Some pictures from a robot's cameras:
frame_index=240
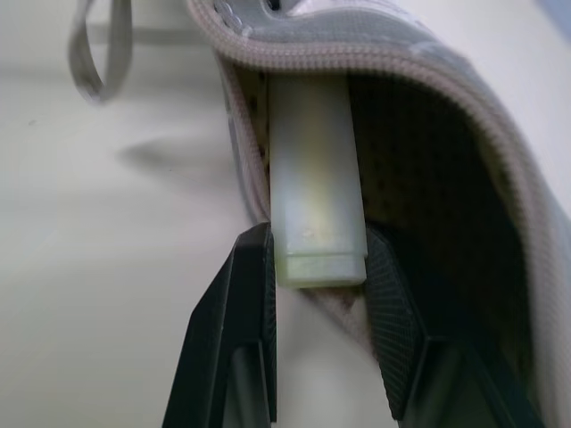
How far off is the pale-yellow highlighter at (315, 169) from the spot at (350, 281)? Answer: I'd say 3 cm.
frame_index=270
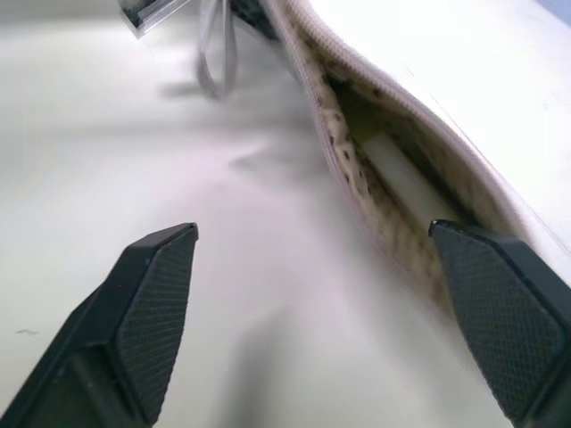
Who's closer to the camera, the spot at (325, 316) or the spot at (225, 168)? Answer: The spot at (325, 316) is in front.
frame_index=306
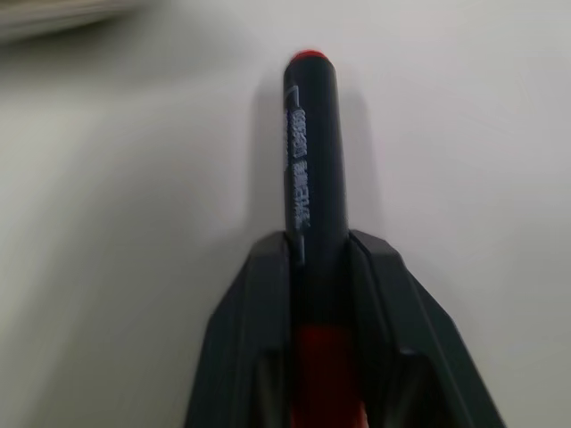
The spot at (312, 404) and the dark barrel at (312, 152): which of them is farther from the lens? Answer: The dark barrel at (312, 152), it's more distant.
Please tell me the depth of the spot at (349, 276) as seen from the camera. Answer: Approximately 8 cm.
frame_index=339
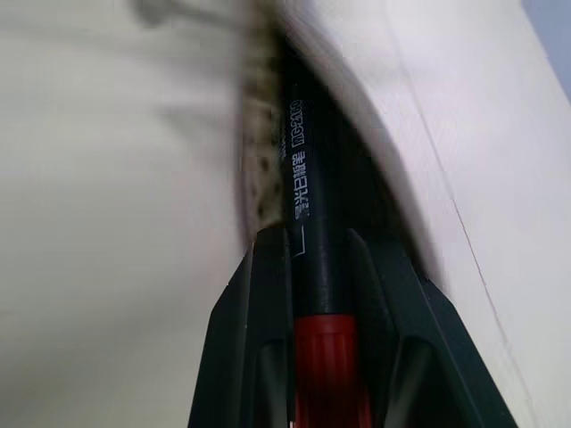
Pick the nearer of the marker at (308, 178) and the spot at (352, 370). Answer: The spot at (352, 370) is closest.
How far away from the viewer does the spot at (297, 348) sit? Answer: Looks like 7 cm.
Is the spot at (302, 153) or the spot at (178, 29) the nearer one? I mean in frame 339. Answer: Should be the spot at (302, 153).
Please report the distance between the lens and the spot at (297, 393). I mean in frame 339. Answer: I'd say 7 cm.
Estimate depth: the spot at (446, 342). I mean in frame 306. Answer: Roughly 6 cm.
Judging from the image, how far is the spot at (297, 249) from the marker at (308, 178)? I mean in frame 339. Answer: It comes to 2 cm.
